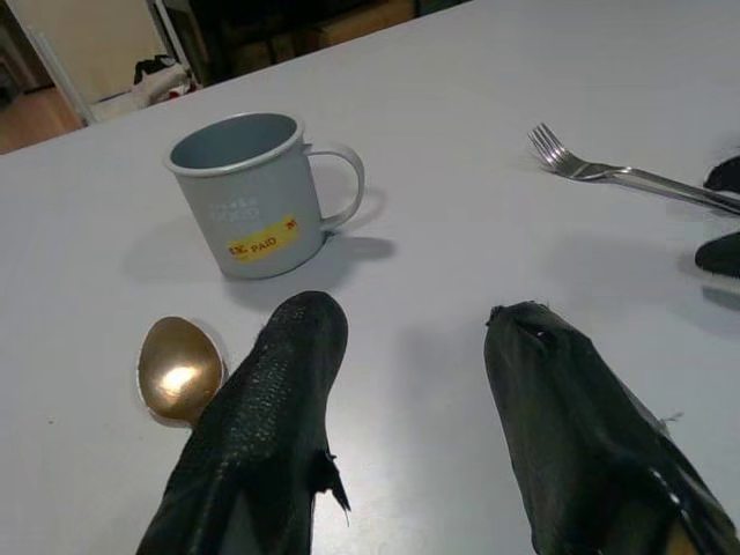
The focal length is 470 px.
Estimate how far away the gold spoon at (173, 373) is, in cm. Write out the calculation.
Actual size: about 4.5 cm
Opposite edges: (149, 409), (203, 331)
Size in pixels = sqrt((203 - 149)^2 + (409 - 331)^2) = 95 px
Distance = focal length * actual size / size in pixels = 470 * 4.5 / 95 = 22.3 cm
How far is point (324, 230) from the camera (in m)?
0.297
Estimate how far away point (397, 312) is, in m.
0.250
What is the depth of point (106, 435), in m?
0.217
